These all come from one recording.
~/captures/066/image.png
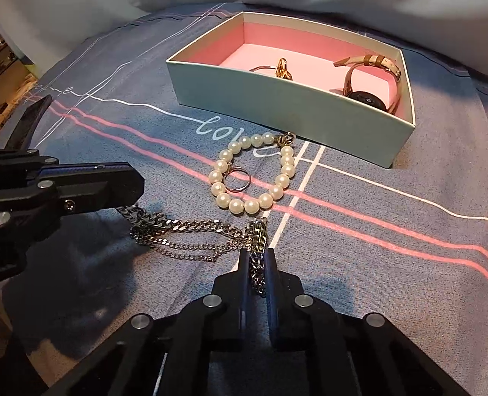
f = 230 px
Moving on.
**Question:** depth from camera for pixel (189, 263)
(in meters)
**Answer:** Around 0.13 m.

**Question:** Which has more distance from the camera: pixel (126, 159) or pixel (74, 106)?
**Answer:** That would be pixel (74, 106).

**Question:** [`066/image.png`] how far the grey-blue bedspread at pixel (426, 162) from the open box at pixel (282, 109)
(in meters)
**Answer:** 0.13 m or so.

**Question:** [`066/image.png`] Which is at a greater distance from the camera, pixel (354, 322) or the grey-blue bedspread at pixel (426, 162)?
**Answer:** The farther one is the grey-blue bedspread at pixel (426, 162).

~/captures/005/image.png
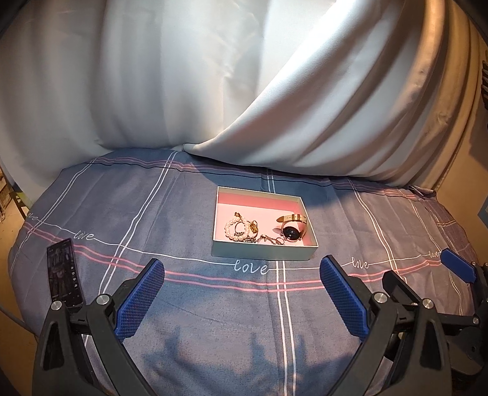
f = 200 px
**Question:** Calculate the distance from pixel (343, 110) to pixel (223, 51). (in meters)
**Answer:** That's roughly 0.32 m.

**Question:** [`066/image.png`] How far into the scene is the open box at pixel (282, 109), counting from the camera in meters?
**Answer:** Estimated at 0.16 m.

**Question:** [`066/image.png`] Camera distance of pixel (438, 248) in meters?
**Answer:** It's roughly 0.11 m from the lens.

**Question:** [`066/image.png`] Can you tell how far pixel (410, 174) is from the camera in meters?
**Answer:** About 0.15 m.

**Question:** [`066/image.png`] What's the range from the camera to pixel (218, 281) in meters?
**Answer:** Maybe 0.09 m.

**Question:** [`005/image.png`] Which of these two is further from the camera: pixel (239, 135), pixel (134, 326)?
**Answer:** Pixel (239, 135) is the more distant one.

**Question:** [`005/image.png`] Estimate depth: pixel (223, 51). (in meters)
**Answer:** Depth: 0.37 m.

